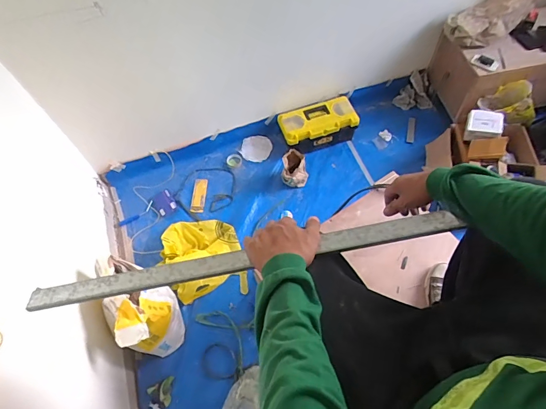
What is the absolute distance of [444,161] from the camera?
5.787 ft

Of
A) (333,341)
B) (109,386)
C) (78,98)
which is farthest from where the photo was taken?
(78,98)

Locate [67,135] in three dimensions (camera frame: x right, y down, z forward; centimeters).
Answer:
(-92.9, -31.3, 165.9)

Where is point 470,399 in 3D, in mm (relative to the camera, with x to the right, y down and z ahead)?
(196, 195, 364)

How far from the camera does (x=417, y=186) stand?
2.213 feet

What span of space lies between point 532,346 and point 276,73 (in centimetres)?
137.9

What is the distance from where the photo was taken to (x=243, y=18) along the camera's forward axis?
1.21 metres

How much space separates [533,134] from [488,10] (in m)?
0.56

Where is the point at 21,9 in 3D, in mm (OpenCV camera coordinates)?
(-932, -725, 1359)

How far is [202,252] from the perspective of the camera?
5.536 ft

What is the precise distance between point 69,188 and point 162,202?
427mm

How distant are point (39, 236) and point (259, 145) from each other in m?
1.15

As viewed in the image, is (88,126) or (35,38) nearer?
(35,38)

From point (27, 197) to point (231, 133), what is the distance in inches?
38.37

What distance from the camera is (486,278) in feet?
1.88

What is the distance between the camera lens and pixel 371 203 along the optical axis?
1.14m

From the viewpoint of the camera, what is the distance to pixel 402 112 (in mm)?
1963

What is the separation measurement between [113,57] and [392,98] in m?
1.38

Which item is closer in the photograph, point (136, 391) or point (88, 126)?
point (136, 391)

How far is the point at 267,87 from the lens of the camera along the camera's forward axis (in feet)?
5.54

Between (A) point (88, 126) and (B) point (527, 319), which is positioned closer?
(B) point (527, 319)

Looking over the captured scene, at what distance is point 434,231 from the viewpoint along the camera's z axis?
590 millimetres

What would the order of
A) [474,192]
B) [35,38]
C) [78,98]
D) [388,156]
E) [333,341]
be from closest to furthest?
[333,341], [474,192], [35,38], [78,98], [388,156]
